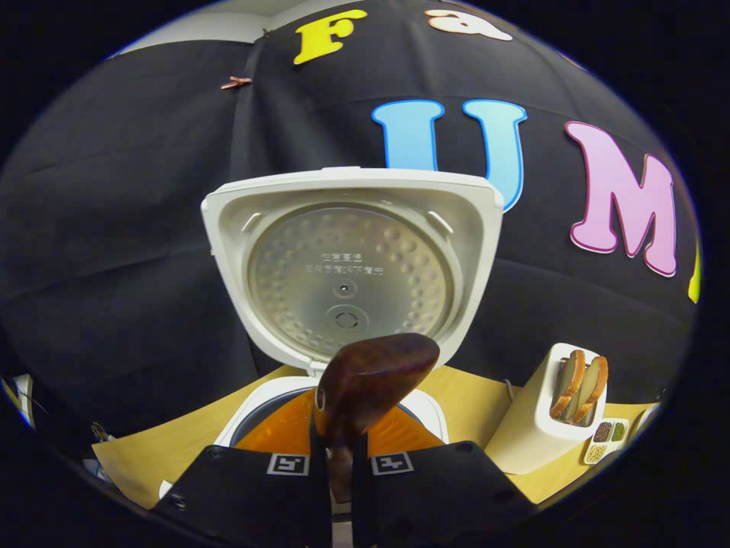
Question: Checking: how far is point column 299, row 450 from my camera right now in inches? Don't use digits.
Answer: Three inches.

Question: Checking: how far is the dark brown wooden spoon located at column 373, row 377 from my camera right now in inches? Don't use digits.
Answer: Three inches.

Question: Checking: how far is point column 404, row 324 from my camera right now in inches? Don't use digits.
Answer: Nine inches.

